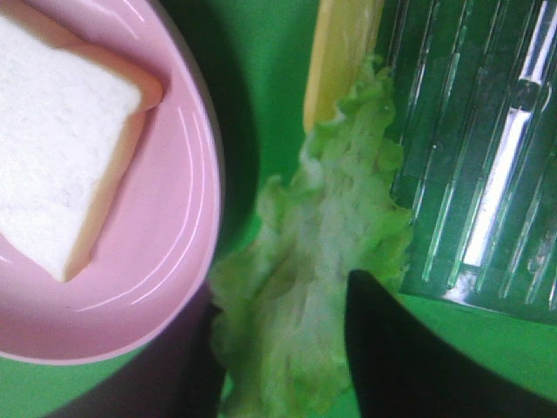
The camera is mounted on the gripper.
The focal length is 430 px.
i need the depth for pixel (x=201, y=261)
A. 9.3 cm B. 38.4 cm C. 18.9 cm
C
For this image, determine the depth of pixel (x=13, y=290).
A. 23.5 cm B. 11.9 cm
A
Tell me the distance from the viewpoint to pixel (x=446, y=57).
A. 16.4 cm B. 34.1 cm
A
